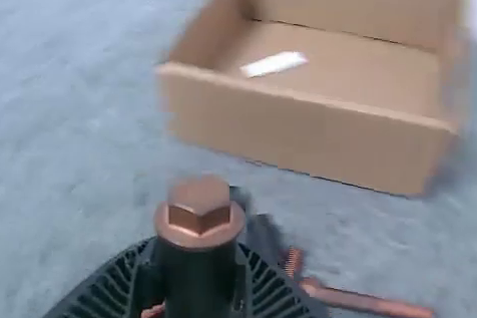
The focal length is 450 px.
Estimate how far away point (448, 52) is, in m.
0.347
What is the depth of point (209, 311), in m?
0.127
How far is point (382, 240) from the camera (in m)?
0.287
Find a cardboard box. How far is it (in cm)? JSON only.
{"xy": [370, 113], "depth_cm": 26.2}
